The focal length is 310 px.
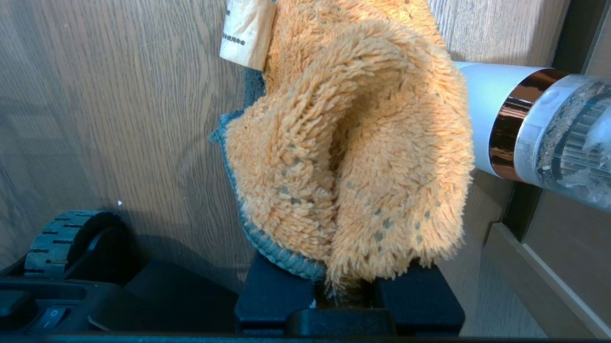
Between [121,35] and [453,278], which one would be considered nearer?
[121,35]

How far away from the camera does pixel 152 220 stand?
0.48 m

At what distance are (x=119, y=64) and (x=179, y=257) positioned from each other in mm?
305

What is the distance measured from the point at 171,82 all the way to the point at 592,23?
477mm

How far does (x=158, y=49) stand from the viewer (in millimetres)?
371

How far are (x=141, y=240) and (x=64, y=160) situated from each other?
163 mm

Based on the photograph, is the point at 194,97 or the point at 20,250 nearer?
the point at 194,97

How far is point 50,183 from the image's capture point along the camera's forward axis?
0.46m

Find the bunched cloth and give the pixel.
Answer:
[353, 143]

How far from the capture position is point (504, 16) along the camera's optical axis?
34.0 cm

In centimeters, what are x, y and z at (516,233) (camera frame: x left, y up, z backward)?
(-29.8, -8.8, -43.4)

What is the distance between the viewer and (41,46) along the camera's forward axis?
0.38m

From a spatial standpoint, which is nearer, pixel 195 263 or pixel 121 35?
pixel 121 35

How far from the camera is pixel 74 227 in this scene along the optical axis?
0.39 metres

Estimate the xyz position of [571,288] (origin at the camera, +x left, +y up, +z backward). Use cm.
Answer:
(-30.6, -13.5, -35.2)

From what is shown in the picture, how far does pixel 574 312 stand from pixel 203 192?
1.574ft

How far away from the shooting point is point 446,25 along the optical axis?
0.35m

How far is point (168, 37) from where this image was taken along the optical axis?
1.196 feet
